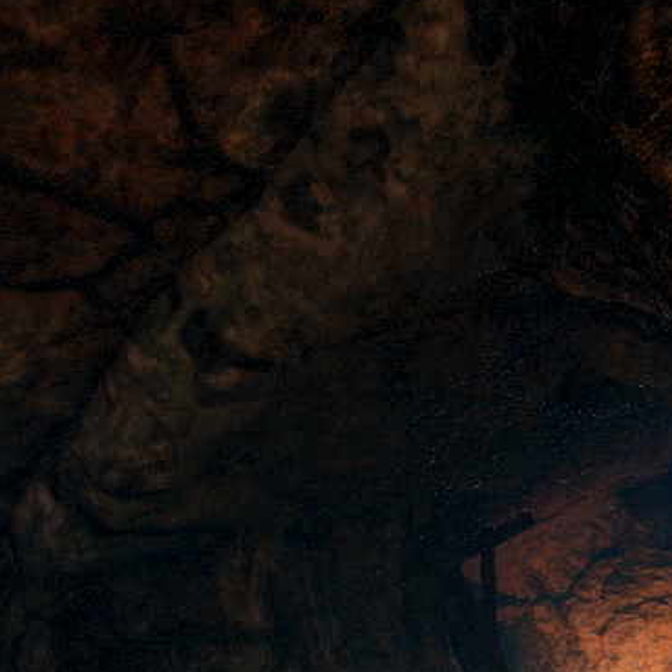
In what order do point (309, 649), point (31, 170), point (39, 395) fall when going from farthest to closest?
1. point (309, 649)
2. point (39, 395)
3. point (31, 170)

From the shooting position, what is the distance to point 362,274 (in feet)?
12.6

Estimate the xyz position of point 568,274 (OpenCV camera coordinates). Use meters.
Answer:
(1.57, -0.40, 3.80)

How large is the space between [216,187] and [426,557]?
5.54 metres

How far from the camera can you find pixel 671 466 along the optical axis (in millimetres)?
9808

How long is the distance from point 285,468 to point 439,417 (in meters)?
1.51

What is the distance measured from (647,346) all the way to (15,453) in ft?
17.8

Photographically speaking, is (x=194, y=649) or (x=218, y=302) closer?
(x=218, y=302)

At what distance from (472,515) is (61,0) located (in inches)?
265

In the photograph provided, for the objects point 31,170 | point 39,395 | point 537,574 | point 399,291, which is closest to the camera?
point 31,170

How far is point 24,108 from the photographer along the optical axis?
326 cm

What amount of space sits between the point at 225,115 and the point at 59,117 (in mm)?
831

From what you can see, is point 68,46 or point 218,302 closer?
point 68,46

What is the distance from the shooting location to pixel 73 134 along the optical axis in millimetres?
3411

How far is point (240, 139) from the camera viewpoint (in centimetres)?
362

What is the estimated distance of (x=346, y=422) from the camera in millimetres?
4972

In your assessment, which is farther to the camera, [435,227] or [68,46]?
[435,227]

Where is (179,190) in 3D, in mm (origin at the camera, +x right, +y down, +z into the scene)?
(-920, -860, 3789)

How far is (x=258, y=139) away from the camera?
3641mm

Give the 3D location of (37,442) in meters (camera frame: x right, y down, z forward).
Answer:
(-2.39, 0.90, 5.02)

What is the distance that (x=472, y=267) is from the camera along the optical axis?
3.86 m

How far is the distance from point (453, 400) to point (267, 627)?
300 centimetres

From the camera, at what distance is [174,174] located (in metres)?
3.70
